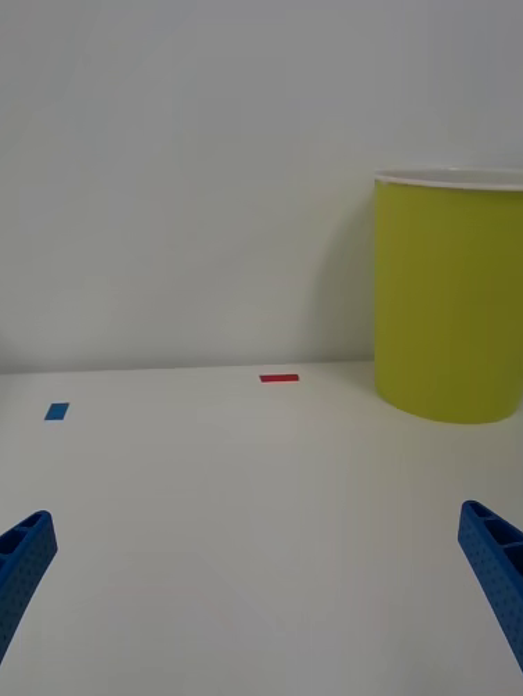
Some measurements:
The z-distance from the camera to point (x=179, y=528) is 38 cm.
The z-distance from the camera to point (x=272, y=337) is 67 cm.
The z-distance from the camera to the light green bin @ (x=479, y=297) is 47 cm.
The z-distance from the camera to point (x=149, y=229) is 61 cm.
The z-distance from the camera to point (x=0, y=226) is 59 cm.
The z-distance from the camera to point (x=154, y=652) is 28 cm.
